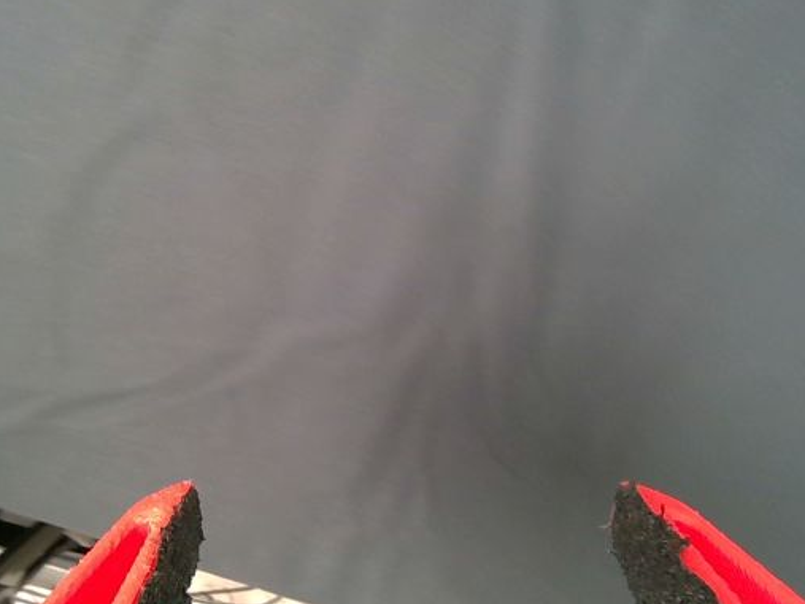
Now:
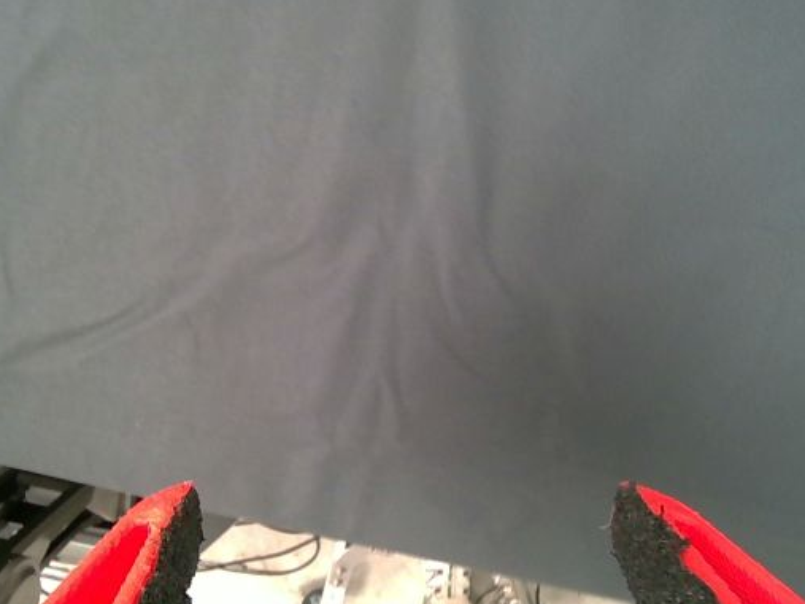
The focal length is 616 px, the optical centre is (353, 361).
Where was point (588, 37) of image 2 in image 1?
[652, 170]
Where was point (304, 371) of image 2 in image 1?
[341, 453]
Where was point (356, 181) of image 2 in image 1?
[417, 280]
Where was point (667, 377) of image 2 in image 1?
[692, 489]
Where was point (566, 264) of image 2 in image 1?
[608, 376]
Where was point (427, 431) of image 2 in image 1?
[455, 521]
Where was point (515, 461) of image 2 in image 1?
[536, 556]
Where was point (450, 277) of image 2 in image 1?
[495, 377]
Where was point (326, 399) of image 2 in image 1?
[359, 482]
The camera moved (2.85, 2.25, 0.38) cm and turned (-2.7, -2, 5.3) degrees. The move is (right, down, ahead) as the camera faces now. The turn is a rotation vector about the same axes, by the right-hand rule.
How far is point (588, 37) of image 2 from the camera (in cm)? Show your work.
In image 1: (652, 170)
Lens distortion: small
Without the rotation = (652, 170) rotated by (2.7, 2, -5.3) degrees = (663, 105)
Parallax in x = 663 - 588 = 75 px
Pixels from centre = 663 - 353 = 310 px
Depth = (focal length × move right - pixels from centre × move ahead) / parallax = (616 × 2.85 - 310 × 0.38) / 75 = (1755.6 - 117.8) / 75 = 1637.8 / 75 = 21.8 cm
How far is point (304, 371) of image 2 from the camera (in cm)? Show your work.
In image 1: (341, 453)
Lens distortion: small
Without the rotation = (341, 453) rotated by (2.7, 2, -5.3) degrees = (370, 423)
Parallax in x = 370 - 304 = 66 px
Pixels from centre = 370 - 353 = 17 px
Depth = (focal length × move right - pixels from centre × move ahead) / parallax = (616 × 2.85 - 17 × 0.38) / 66 = (1755.6 - 6.46) / 66 = 1749.14 / 66 = 26.5 cm
